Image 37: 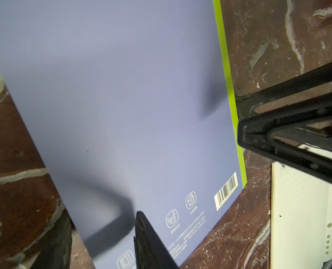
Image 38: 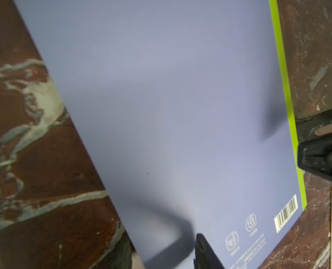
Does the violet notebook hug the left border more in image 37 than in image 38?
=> yes
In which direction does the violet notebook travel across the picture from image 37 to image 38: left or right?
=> right
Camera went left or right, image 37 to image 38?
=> left
